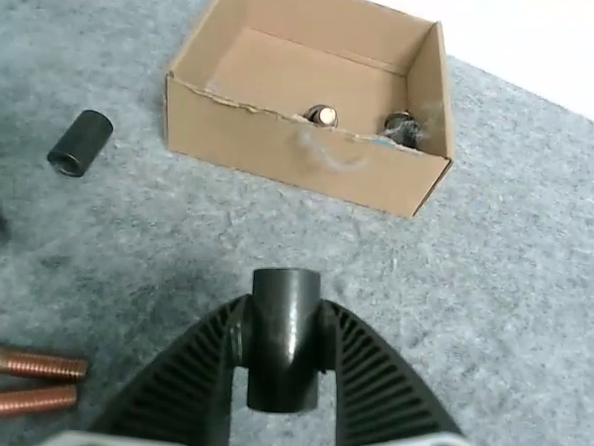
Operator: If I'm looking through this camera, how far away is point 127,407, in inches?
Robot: 3.2 inches
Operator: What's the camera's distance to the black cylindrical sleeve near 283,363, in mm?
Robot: 115 millimeters
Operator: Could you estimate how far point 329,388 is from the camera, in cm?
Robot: 19.1 centimeters
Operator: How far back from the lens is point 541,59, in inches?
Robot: 15.1 inches
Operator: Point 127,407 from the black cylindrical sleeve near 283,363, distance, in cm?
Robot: 4.4 centimeters
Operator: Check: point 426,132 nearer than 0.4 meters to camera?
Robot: yes
